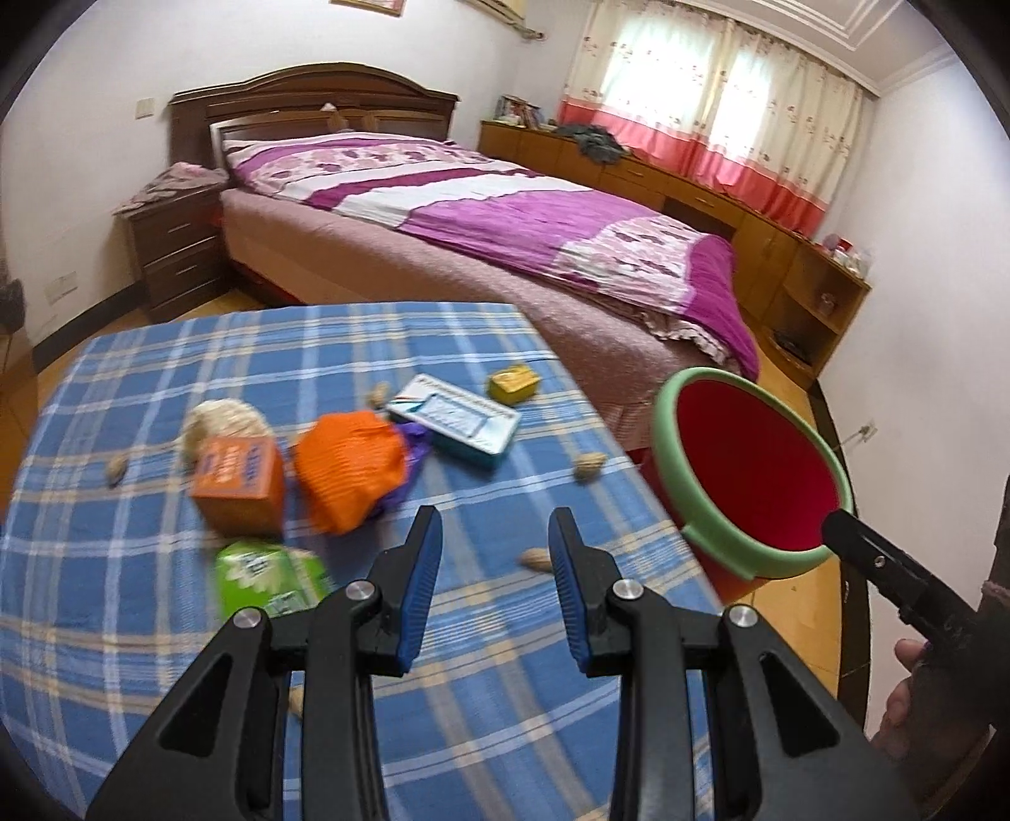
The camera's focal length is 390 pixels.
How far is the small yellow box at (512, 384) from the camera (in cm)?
33.9
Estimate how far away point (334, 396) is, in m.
0.294
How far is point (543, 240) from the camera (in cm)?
80.4
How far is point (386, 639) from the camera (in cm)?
6.7
